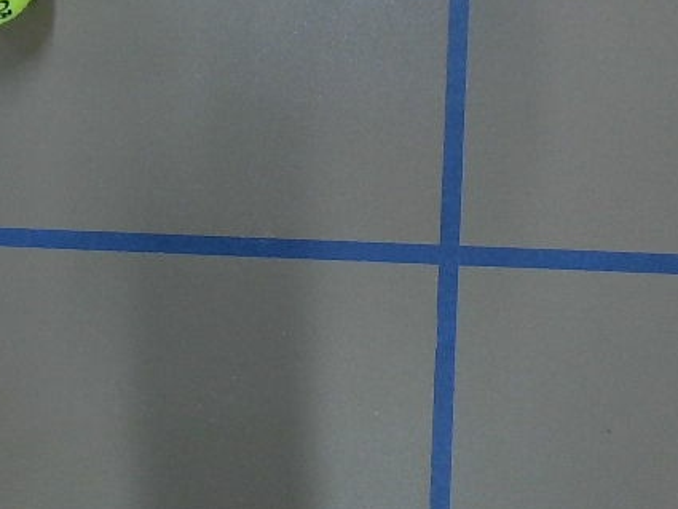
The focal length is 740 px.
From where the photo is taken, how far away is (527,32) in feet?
1.249

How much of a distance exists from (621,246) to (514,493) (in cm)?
13.7

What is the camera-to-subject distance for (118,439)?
385mm

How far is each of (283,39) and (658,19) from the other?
0.634ft

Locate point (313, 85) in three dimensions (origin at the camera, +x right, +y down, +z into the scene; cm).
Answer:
(-1.3, -8.9, 38.3)

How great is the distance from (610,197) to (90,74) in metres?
0.279

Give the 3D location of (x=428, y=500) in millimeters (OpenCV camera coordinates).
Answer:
(45, 125, 383)

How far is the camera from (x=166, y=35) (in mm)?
384

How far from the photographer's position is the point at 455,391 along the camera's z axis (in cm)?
38.2

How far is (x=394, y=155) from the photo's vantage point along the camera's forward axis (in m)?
0.382

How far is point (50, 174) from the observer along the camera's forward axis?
0.385 metres

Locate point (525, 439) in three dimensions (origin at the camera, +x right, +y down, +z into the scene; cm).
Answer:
(9.4, 9.4, 38.2)

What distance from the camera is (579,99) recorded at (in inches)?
14.99

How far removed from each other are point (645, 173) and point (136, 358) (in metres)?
0.279

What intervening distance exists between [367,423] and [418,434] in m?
0.027

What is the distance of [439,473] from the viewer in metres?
0.383

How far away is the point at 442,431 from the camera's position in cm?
38.3

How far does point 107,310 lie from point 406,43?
0.210 meters
